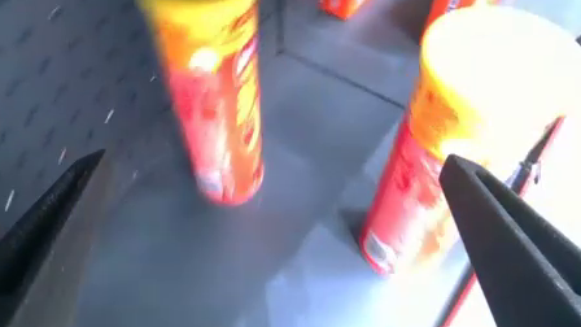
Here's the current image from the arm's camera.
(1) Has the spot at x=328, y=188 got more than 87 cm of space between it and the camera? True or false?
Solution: False.
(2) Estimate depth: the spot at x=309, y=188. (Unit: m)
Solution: About 0.411 m.
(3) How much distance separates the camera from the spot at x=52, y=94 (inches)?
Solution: About 11.5 in.
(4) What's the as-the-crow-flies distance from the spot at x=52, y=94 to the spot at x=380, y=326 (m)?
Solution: About 0.301 m.
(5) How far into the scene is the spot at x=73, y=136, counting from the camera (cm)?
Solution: About 32.4 cm.
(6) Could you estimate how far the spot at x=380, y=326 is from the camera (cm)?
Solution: About 33.7 cm.
